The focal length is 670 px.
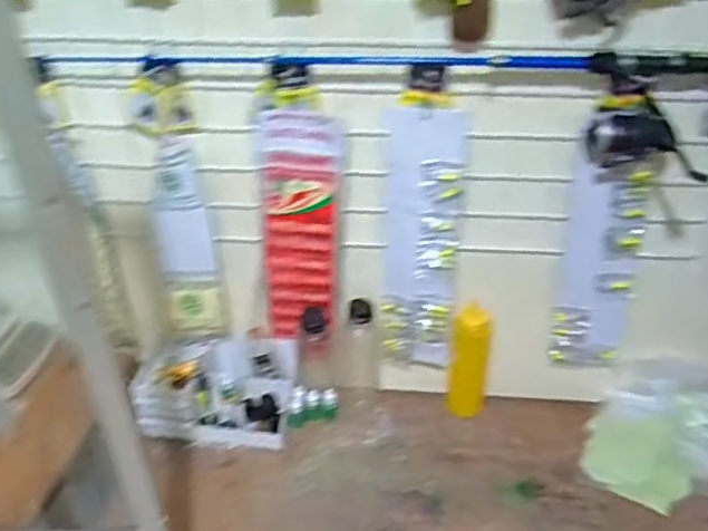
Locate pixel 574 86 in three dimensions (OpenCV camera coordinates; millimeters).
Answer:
(276, -224, 847)

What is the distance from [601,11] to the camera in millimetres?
749

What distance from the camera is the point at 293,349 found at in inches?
42.03

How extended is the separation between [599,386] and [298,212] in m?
0.560

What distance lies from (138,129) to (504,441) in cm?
70.5

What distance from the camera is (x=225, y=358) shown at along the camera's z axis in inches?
42.87

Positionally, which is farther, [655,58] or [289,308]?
[289,308]

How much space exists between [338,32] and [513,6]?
8.37 inches

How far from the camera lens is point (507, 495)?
3.079 ft

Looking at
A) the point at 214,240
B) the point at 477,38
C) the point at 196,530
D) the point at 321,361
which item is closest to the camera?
the point at 477,38

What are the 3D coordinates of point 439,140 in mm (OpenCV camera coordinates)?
(109, -159, 853)

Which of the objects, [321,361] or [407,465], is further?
[321,361]

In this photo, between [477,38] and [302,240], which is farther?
[302,240]

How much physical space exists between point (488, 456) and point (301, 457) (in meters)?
0.283

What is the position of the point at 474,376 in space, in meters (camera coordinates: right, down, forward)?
(0.190, 0.176, 1.067)

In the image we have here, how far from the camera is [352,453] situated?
1021mm

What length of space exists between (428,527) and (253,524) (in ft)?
0.784

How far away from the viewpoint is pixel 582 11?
2.516 feet

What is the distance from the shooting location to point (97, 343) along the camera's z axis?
57.9 centimetres

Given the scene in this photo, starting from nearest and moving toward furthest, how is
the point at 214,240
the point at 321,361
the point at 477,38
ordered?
1. the point at 477,38
2. the point at 214,240
3. the point at 321,361

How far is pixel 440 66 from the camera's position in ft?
2.687

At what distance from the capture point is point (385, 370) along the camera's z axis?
1097 mm

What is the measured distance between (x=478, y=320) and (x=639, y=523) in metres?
0.342
